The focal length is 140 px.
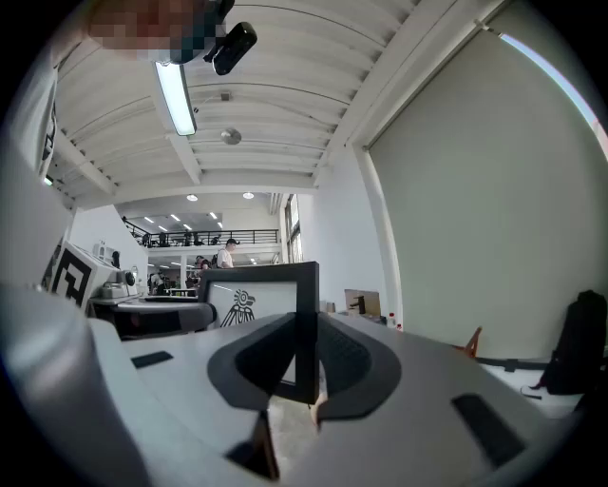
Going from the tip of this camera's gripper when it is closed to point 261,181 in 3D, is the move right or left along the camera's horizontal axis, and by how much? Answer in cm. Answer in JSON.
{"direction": "left", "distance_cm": 72.7}

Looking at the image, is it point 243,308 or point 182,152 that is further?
point 182,152

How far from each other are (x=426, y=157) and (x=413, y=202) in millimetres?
393

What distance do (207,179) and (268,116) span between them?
145.3 cm

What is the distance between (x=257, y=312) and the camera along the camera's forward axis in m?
0.122

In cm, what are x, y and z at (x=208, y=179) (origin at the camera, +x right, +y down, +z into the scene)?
(-162.1, -108.8, 203.5)

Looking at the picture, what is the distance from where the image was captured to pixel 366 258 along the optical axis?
1.394m

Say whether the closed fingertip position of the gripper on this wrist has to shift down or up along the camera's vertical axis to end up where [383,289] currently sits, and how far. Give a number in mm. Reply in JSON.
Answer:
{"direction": "down", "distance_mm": 355}

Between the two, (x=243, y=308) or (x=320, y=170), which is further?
(x=320, y=170)

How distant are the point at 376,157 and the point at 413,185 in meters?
0.620

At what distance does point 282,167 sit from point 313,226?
4.241 ft

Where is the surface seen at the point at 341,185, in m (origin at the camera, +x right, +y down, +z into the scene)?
(0.485, -0.767, 1.793)

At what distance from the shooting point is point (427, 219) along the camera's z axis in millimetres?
929

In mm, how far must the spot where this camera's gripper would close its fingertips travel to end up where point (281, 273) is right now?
34

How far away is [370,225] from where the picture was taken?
4.344 feet

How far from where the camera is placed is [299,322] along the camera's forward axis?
0.352 ft

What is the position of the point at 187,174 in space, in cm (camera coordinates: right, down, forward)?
(-200.5, -118.7, 191.2)

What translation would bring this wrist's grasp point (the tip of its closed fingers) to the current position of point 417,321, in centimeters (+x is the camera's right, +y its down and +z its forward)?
(97.6, 61.0, 85.4)

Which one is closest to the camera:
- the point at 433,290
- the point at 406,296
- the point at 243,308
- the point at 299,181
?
the point at 243,308

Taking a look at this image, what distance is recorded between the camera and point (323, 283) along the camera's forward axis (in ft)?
8.247

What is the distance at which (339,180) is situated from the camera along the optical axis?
183.0 cm

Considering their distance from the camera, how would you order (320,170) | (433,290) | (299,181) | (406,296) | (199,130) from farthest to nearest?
1. (299,181)
2. (320,170)
3. (199,130)
4. (406,296)
5. (433,290)

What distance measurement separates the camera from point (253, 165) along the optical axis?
6.987 feet

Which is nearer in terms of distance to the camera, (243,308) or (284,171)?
(243,308)

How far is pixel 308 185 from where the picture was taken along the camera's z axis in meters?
2.498

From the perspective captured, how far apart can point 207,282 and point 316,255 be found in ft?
8.849

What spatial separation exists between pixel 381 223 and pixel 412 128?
0.940 m
